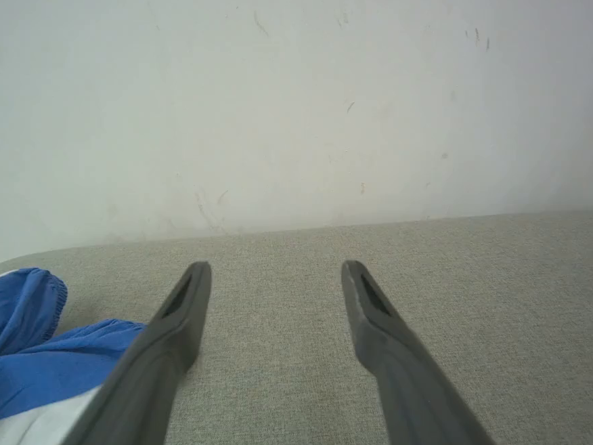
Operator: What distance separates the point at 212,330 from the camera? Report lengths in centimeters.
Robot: approximately 27.3cm
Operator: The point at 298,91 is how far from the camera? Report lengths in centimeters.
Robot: approximately 45.2cm
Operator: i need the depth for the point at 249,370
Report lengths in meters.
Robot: approximately 0.238m
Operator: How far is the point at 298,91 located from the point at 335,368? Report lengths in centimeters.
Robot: approximately 35.7cm
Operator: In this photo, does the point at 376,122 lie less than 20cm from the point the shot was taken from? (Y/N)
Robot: N
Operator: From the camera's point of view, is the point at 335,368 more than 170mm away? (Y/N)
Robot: Y
